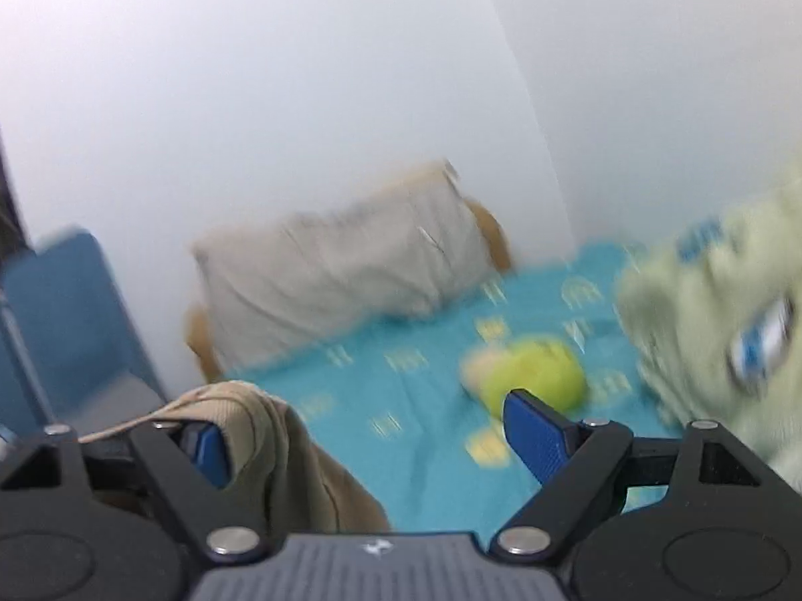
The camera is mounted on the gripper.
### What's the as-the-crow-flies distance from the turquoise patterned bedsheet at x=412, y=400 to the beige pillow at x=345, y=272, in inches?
Around 17.0 inches, point to point.

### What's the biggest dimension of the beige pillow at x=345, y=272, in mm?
close to 672 millimetres

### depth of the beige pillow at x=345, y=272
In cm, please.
The camera is 110.9 centimetres from the beige pillow at x=345, y=272.

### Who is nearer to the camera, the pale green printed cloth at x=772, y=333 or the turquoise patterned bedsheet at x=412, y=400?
The pale green printed cloth is closer.

